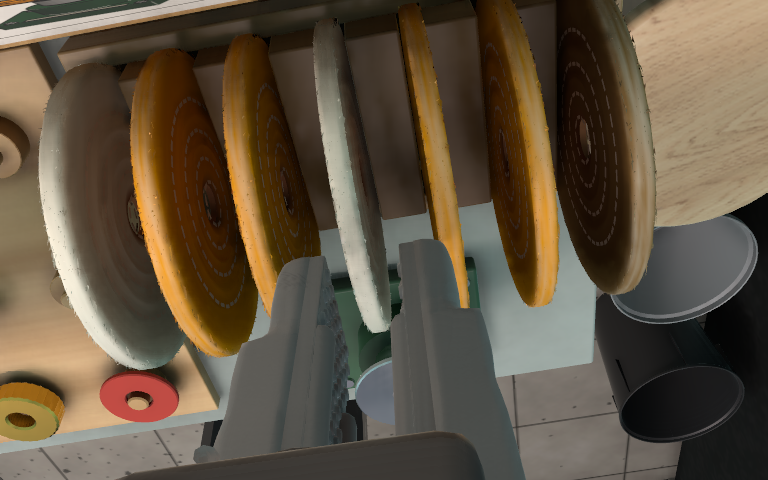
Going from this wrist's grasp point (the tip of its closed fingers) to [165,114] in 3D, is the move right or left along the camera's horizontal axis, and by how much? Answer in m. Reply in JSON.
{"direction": "left", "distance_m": 0.059}

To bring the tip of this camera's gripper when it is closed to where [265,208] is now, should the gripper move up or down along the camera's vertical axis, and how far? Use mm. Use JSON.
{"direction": "up", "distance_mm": 22}

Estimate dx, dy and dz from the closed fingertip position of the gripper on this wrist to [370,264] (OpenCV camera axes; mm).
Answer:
(-1, -7, 31)

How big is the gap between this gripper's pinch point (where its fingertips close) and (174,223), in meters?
0.063

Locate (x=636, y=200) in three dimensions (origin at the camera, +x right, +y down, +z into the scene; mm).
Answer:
(64, -10, 173)

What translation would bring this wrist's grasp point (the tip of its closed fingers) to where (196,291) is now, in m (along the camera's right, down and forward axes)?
(-0.050, 0.001, 0.035)

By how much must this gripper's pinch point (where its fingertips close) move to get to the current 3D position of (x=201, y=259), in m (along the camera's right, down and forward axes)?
(-0.051, -0.008, 0.044)

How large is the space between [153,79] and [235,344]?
86 millimetres

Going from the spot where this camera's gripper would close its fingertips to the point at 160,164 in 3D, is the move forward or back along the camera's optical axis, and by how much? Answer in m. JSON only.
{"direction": "forward", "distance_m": 0.024}

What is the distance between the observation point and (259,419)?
0.106m

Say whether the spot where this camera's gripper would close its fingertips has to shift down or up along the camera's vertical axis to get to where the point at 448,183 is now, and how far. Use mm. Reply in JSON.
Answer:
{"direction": "up", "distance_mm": 28}

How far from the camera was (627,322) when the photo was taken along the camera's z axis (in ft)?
4.586

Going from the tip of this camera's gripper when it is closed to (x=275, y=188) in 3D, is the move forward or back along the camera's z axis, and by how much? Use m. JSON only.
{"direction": "forward", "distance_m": 0.045}

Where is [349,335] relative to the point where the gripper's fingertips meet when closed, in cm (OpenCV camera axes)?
(-1.4, 3.3, 17.8)

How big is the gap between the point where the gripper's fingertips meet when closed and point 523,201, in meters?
0.060

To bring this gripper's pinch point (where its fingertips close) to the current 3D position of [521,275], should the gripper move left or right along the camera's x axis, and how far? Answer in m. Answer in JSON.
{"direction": "right", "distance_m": 0.047}

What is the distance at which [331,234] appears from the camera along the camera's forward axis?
0.308 m

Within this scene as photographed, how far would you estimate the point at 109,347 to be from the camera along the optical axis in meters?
0.194

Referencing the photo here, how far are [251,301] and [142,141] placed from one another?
88mm

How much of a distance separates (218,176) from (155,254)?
2.50 inches
